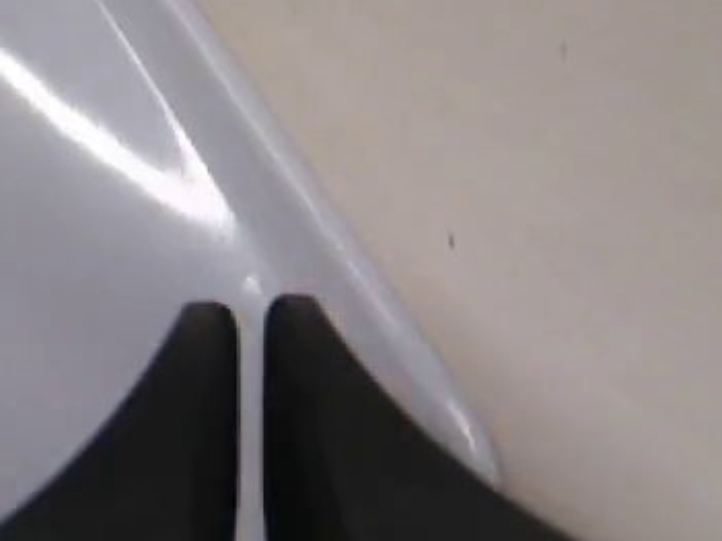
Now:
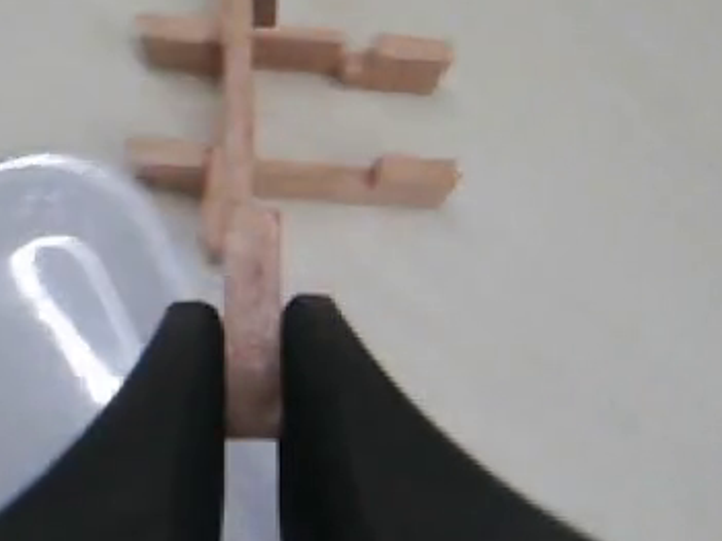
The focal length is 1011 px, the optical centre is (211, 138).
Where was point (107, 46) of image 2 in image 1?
out of view
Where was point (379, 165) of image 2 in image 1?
out of view
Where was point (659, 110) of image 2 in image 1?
out of view
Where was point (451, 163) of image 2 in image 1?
out of view
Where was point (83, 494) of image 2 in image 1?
on the gripper
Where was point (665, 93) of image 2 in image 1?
out of view
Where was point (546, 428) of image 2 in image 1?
out of view
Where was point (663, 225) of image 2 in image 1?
out of view
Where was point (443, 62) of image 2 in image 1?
out of view
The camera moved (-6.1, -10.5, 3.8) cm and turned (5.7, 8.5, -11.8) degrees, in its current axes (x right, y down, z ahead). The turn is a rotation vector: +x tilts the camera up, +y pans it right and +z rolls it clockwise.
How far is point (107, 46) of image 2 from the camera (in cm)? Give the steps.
In image 1: out of view, so can't triangulate
Depth by eye ≈ 25.8 cm
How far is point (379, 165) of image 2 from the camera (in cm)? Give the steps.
In image 1: out of view, so can't triangulate
Depth by eye ≈ 22.5 cm
